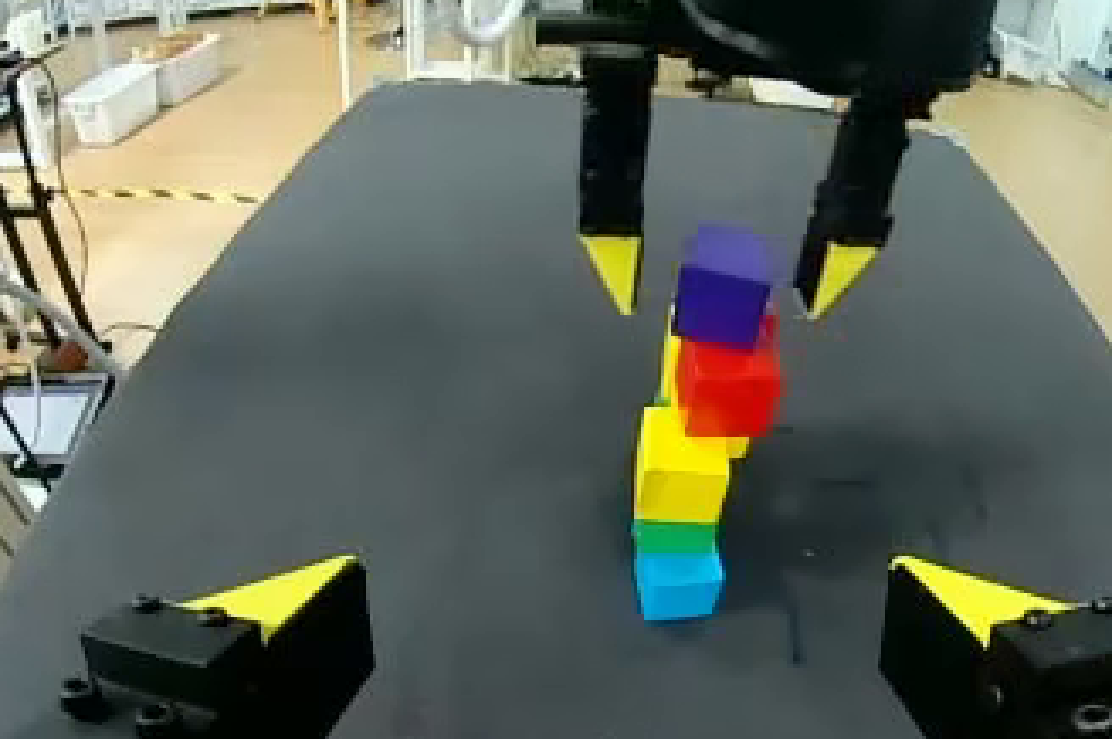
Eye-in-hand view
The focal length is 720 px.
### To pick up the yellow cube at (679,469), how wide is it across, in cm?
3.1 cm.

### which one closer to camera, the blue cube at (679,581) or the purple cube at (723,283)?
The purple cube.

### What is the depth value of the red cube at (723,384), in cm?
23.8 cm.

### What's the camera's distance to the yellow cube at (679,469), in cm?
24.3 cm.

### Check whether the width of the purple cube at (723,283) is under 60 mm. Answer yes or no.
Yes.

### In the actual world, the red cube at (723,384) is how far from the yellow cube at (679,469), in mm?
33 mm.

